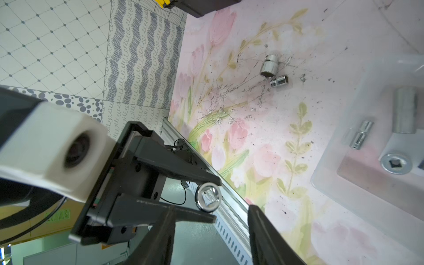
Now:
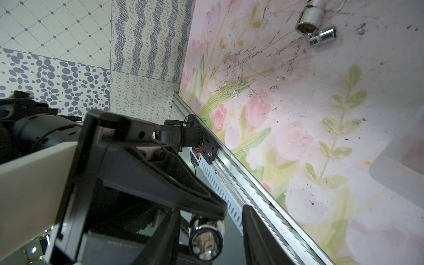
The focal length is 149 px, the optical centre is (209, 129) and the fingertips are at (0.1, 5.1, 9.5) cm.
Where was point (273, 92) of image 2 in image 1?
[248, 120]
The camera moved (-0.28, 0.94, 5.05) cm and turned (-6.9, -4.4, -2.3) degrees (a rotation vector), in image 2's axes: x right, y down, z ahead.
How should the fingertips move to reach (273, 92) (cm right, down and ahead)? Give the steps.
Match in image 1: (248, 120)
Lens distortion: small
With the camera's turn undone = (248, 120) rotated by (6.9, 4.4, 2.3) degrees = (262, 103)
Shift in x = 262 - 273 = -11 px
Pixels from centre = 262 - 209 = 53 px
Depth = (focal length * move right - pixels from centre * move ahead) / shift = (149 * (-0.28) - 53 * 5.05) / (-11) = (-41.72 - 267.65) / (-11) = -309.37 / (-11) = 28.1 cm
Right of the camera ≈ 12.0 cm
Down from the camera ≈ -6.5 cm
Offset = (right, down, depth) - fingertips = (12.0, -6.5, 28.1) - (0.1, 5.1, 9.5) = (11.9, -11.6, 18.6) cm
Would the fingertips close on that exact spot? no
